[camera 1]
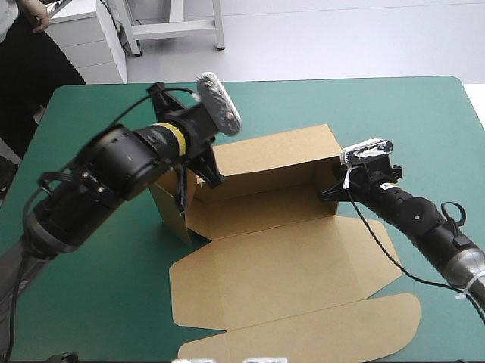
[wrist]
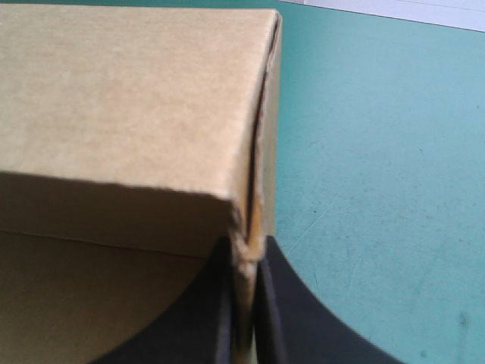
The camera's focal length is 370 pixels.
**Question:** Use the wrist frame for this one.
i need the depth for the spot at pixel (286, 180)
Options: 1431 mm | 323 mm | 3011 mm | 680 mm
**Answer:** 323 mm

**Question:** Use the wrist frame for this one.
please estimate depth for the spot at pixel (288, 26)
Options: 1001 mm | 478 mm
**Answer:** 478 mm

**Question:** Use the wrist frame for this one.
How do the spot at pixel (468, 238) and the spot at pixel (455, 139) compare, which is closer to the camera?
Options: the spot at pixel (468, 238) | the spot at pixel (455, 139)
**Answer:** the spot at pixel (468, 238)

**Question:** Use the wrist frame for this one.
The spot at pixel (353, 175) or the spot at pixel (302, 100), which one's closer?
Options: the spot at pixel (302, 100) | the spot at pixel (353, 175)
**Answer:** the spot at pixel (353, 175)

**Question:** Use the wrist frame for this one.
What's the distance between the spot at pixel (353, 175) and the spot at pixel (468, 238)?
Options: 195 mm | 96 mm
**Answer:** 96 mm

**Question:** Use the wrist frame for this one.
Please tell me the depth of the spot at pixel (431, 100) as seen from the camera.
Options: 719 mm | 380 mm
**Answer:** 380 mm

